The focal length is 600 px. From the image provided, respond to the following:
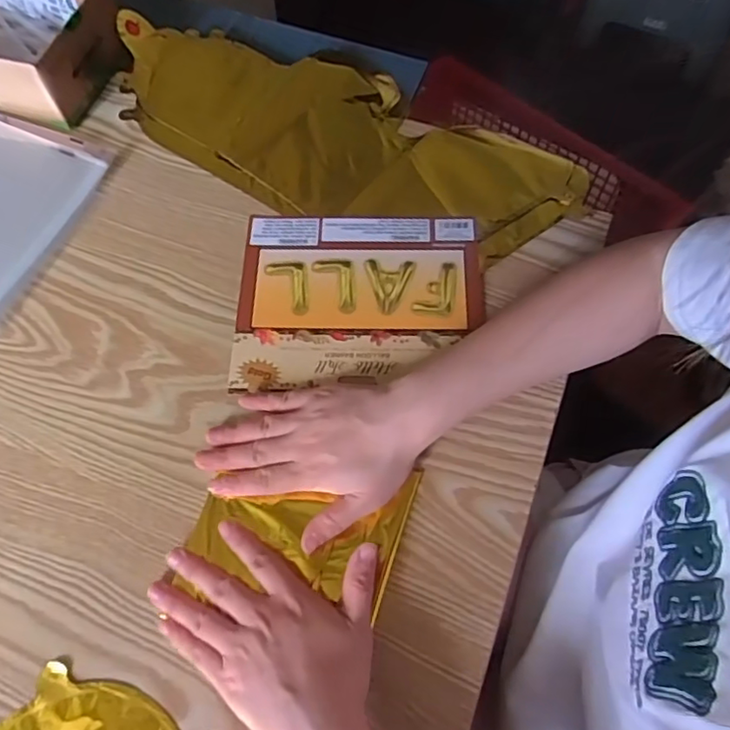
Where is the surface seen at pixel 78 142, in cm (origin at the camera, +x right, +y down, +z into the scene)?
(-26.0, -20.2, 54.9)

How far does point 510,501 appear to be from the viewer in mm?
423

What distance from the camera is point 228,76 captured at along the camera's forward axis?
0.593m

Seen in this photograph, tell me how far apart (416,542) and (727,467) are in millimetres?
195

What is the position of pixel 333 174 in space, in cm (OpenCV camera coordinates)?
(-2.9, -17.4, 55.2)

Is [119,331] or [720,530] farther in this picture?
[119,331]

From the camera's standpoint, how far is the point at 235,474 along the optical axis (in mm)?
420

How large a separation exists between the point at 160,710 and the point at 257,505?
0.135 meters

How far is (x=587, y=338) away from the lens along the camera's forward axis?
41.5 cm

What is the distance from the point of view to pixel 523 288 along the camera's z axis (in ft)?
1.632

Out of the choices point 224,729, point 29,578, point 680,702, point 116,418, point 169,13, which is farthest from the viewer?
point 169,13

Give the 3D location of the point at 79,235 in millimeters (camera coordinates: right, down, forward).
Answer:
(-245, -111, 519)

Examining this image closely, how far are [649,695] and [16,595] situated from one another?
15.07 inches

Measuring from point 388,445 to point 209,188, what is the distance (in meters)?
0.296

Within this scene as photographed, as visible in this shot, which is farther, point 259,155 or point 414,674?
point 259,155

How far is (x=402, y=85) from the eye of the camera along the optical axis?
636 millimetres

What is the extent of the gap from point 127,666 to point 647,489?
35.4 centimetres

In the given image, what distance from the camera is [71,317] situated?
48.4 centimetres

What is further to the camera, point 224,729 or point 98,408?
point 98,408

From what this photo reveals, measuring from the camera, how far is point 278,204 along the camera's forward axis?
1.740 feet

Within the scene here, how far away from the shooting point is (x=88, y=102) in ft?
1.887

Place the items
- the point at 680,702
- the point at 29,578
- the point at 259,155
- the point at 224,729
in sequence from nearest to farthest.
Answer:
the point at 680,702
the point at 224,729
the point at 29,578
the point at 259,155

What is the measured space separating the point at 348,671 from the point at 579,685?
194mm
